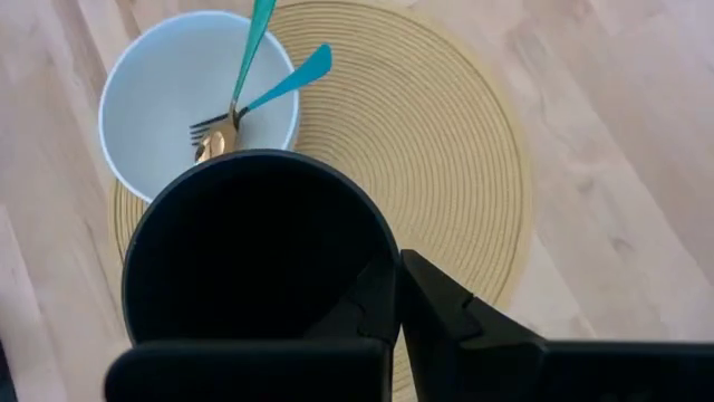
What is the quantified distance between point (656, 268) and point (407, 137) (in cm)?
22.0

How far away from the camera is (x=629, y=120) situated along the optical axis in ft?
0.960

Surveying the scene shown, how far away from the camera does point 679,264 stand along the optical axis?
0.274 m

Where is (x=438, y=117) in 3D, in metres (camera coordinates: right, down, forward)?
(0.069, -0.072, 0.308)

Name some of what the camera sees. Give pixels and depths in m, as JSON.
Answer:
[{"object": "bowl", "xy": [157, 91], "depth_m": 0.290}]

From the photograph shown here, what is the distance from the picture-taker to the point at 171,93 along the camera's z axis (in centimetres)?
29.8

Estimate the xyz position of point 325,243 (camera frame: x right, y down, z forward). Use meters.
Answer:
(-0.015, 0.018, 0.156)

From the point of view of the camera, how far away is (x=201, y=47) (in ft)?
0.915

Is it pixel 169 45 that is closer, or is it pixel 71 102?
pixel 169 45

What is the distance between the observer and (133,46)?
0.263 m

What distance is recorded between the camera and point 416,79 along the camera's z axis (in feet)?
1.032

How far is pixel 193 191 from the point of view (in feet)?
0.351

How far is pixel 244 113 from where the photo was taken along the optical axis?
0.939 ft

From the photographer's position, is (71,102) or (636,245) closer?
(636,245)

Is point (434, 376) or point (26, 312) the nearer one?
point (434, 376)

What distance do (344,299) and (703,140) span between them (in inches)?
14.07

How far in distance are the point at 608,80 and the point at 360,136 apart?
0.700ft

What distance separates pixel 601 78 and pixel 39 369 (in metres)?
0.550
